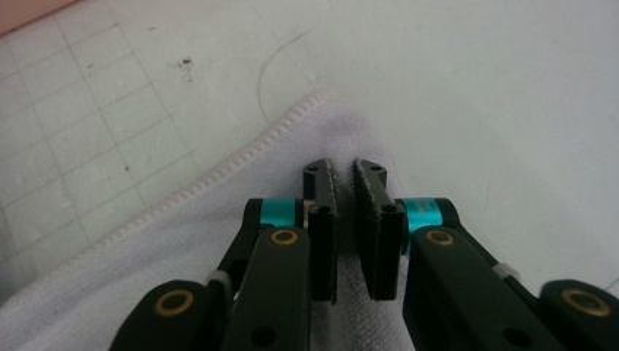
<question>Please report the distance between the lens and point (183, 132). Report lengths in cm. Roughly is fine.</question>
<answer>Its depth is about 13 centimeters.</answer>
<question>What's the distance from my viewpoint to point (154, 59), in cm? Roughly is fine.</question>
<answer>Somewhere near 14 centimeters.</answer>
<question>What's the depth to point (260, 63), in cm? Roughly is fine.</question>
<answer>Maybe 14 centimeters.</answer>
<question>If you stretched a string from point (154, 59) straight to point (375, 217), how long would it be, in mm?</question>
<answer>approx 123 millimeters</answer>
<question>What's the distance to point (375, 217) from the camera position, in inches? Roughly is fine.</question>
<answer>It's 3 inches away.</answer>
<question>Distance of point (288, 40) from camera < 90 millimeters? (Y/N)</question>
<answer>N.</answer>
